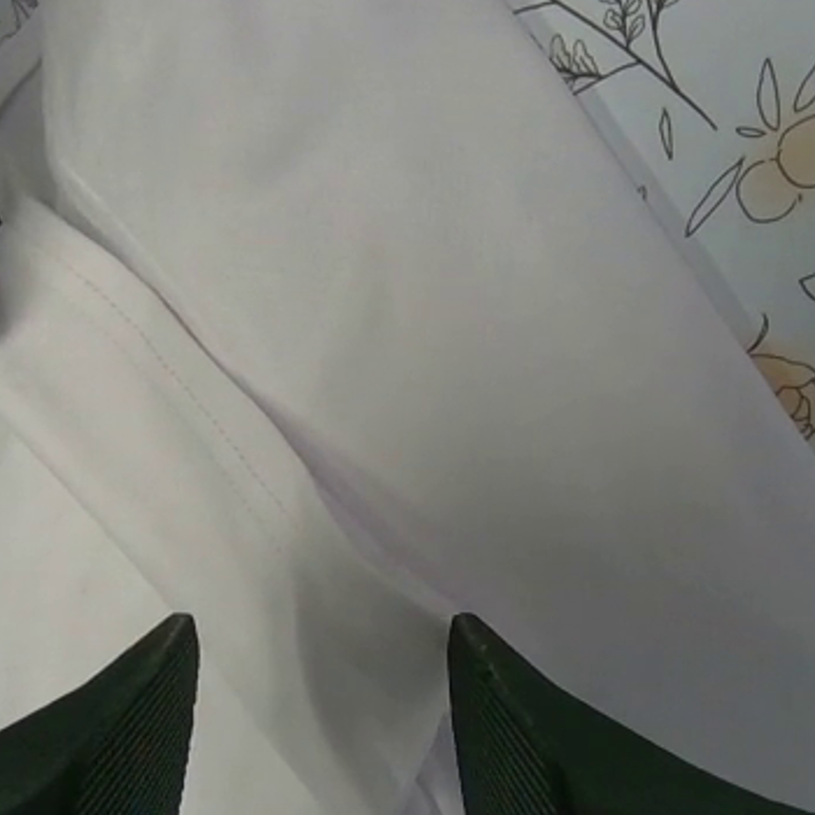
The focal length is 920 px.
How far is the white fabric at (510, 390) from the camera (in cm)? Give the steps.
Real span ≈ 7.3 cm
Opposite edges: (365, 527), (665, 245)
Apparent span = √((665 - 365)² + (527 - 245)²) = 412 px
Distance = focal length × real span / apparent span = 920 × 7.3 / 412 = 16.3 cm
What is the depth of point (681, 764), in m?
0.086
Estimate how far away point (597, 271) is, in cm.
15.6
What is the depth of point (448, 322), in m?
0.169
